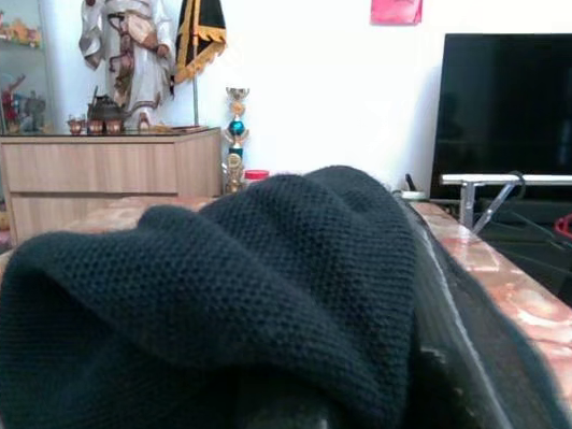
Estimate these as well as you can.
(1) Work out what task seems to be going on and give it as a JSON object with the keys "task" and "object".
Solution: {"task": "handling a piece of fabric on a table, perhaps to fold or move it", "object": "dark knit fabric item"}
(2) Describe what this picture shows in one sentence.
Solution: A bunched-up dark knit fabric item fills the foreground over a table with a patterned pinkish top, with a wooden cabinet, a robed statue, a dark flag with gold fringe, a trophy and a black screen behind it.
(3) Okay, how far behind point 33,276 does point 180,188 sit? Round it. Write numbers in words.
Solution: one hundred seventeen centimetres
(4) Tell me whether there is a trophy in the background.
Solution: Yes, a tall trophy with a blue ball on its stem stands beside the wooden cabinet.
(5) From the camera's point of view, how much farther is the wooden cabinet at 105,177 than the black knit garment at 222,286? Round it. Write numbers in words.
Solution: one hundred fourteen centimetres
